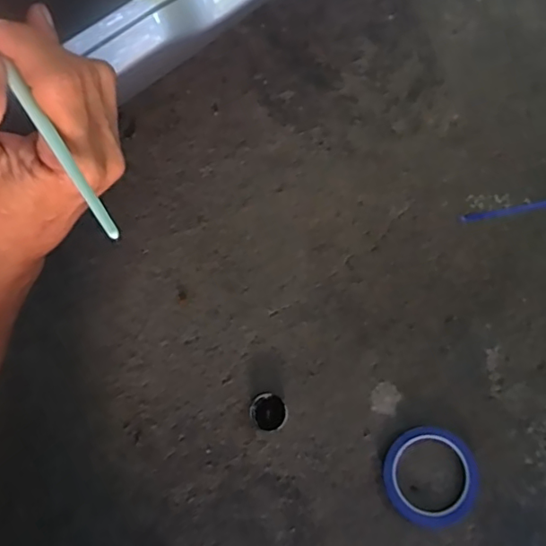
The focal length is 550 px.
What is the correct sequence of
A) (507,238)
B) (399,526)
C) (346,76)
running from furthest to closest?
(346,76)
(507,238)
(399,526)

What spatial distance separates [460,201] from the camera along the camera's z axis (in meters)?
0.696

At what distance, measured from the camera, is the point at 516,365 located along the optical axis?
63.2cm

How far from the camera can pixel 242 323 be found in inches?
25.61

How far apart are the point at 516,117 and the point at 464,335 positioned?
0.310 metres

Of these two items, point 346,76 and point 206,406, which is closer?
point 206,406

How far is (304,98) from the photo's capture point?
74.4 centimetres

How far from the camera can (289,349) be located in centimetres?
64.0

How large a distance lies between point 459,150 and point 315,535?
503mm

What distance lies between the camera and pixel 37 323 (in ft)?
2.168

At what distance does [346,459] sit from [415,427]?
0.086 metres

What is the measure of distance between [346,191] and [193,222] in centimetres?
20.0

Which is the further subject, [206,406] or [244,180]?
[244,180]

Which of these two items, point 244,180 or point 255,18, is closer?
point 244,180

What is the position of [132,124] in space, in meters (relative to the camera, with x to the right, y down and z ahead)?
(-0.189, -0.200, 0.739)

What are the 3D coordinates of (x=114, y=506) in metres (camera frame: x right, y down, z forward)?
(-0.170, 0.250, 0.592)

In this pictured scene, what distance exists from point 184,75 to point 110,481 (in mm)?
530

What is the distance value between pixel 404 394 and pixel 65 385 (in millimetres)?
390

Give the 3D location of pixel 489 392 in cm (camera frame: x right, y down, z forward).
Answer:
(24.7, 13.6, 62.1)

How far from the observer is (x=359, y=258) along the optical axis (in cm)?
67.7

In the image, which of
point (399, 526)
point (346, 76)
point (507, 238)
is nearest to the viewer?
point (399, 526)

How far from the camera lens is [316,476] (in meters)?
0.596

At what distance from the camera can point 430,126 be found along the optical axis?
72.8 cm
